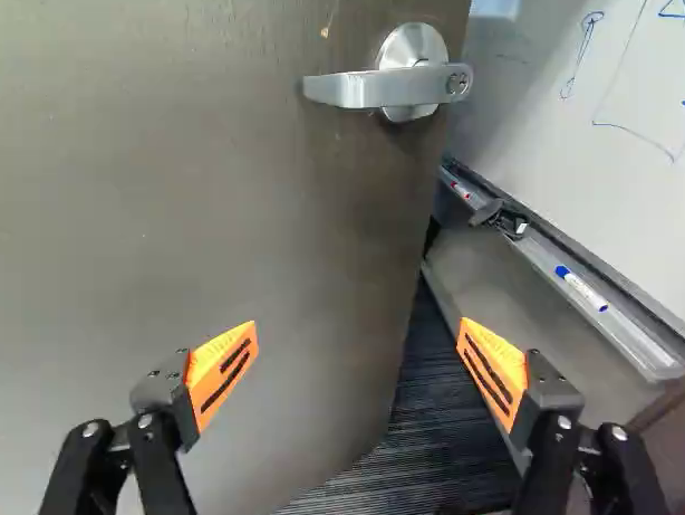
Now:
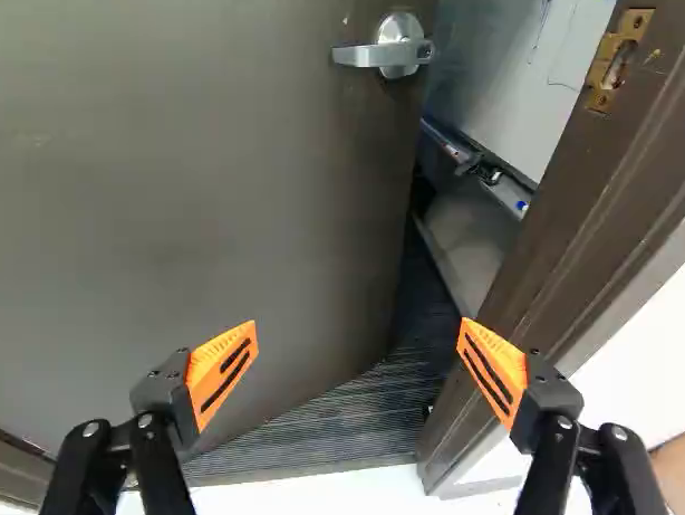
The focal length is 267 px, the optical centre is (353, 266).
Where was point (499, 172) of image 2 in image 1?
[525, 224]
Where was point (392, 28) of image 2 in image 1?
[401, 47]
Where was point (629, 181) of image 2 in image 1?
out of view
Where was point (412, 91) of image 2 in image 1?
[423, 139]
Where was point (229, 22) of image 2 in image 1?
[98, 32]
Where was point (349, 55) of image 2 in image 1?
[332, 88]
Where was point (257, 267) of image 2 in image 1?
hidden
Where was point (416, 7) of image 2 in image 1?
[439, 16]
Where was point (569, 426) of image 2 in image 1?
on the gripper
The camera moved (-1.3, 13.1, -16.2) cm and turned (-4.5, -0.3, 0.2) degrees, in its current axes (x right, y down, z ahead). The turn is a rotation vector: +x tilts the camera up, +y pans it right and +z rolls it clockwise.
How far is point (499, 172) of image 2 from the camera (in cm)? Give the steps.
In image 1: (525, 224)
Lens distortion: small
Corrected for the turn = (525, 224) rotated by (4.5, 0.3, -0.2) degrees = (530, 201)
Parallax in x = 530 - 499 = 31 px
Pixels from centre = 530 - 353 = 177 px
Depth = (focal length * move right - pixels from centre * move ahead) / parallax = (267 * (-1.3) - 177 * (-16.2)) / 31 = (-347.1 - (-2867.4)) / 31 = 2520.3 / 31 = 81.3 cm
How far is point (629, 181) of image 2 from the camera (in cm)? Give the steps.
In image 1: out of view, so can't triangulate
Depth ~ 19.7 cm
